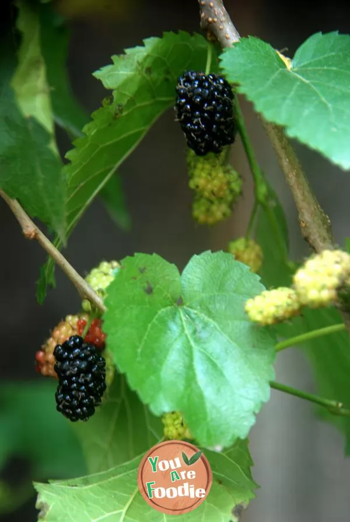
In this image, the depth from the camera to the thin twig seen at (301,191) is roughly 209 millimetres.
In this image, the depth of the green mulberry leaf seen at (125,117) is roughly 227 millimetres.
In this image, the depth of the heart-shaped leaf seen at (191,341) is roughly 197 millimetres.
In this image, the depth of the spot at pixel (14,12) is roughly 253 millimetres.
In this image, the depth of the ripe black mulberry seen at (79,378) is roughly 204 millimetres.
